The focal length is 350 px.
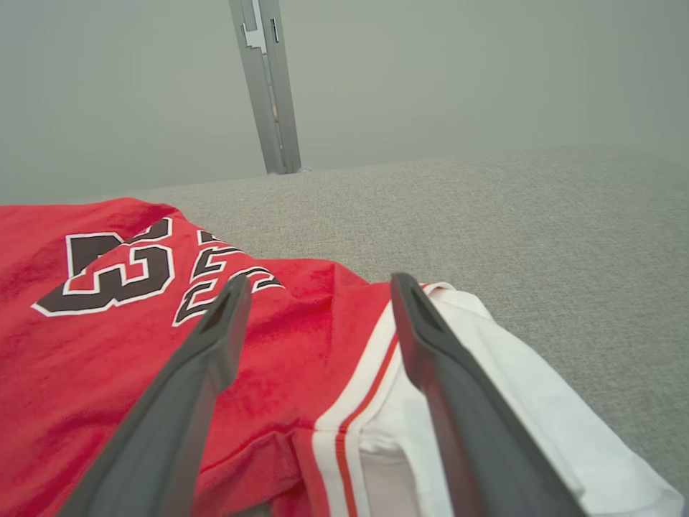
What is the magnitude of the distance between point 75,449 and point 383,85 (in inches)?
26.22

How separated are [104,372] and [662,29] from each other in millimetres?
930

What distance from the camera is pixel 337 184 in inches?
14.67

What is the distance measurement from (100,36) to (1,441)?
655 mm

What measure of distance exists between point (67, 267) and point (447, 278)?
0.246m

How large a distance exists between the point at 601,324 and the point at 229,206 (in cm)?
30.0

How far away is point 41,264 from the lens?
0.204 metres

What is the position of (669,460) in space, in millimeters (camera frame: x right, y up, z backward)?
(133, -83, -152)

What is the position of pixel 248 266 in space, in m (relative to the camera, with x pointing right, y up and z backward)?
(-0.057, -0.005, -0.205)

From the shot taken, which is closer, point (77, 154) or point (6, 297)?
point (6, 297)

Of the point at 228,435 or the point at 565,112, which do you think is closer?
the point at 228,435

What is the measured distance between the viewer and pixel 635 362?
7.36 inches

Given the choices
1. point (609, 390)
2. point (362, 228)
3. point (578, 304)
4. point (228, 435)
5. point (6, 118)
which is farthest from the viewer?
point (6, 118)

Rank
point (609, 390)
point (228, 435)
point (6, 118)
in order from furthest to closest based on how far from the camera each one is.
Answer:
1. point (6, 118)
2. point (609, 390)
3. point (228, 435)

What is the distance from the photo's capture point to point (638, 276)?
0.235 meters

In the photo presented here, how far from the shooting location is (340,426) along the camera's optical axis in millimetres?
125

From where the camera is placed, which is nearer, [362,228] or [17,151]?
[362,228]

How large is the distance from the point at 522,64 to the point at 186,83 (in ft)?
1.951

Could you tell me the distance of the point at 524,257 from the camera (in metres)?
0.252

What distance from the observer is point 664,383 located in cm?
17.8

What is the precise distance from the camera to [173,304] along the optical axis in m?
0.191

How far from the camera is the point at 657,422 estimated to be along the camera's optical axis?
164 mm

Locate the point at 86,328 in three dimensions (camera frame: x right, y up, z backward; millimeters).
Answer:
(-141, -39, -179)
